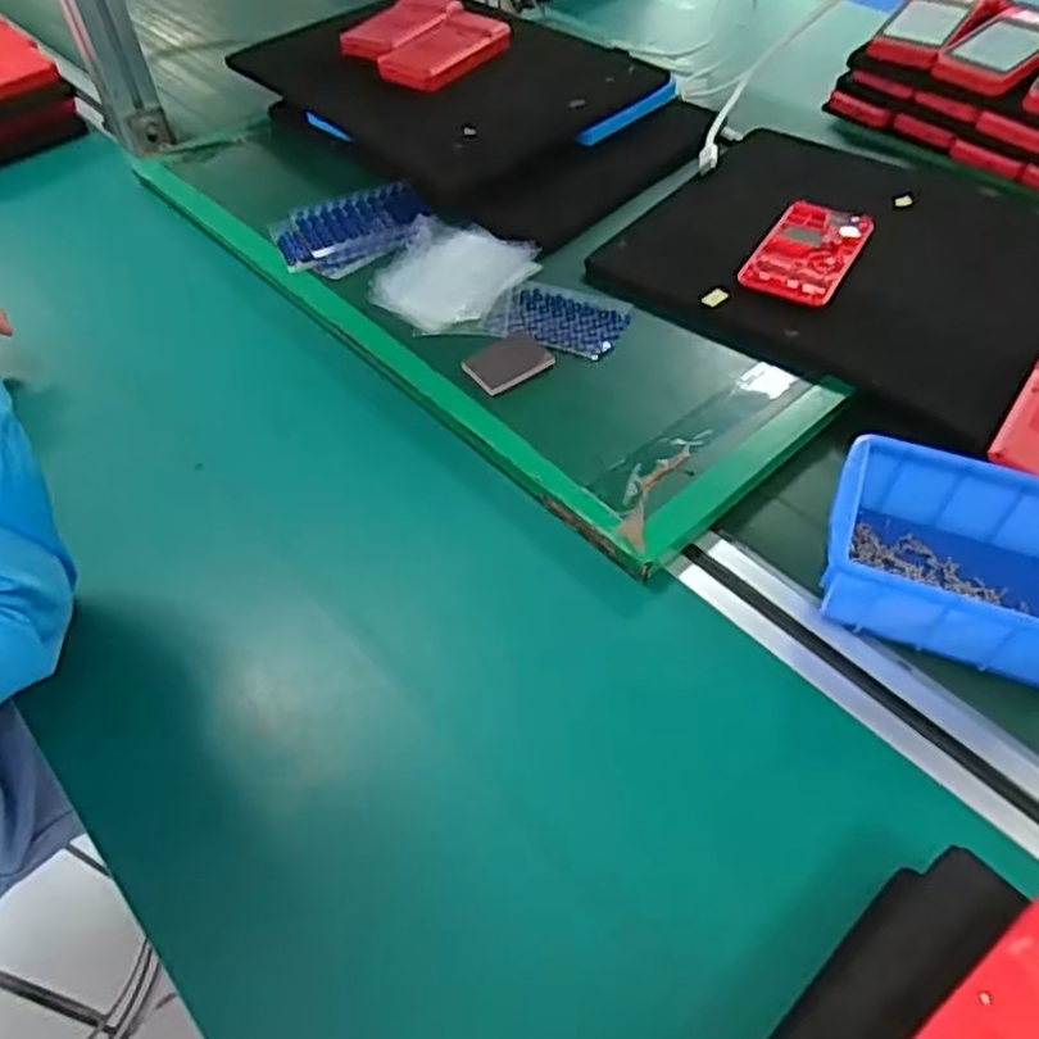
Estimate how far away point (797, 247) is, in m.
0.57
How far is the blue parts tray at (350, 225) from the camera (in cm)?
62.4
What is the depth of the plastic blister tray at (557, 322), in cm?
55.3
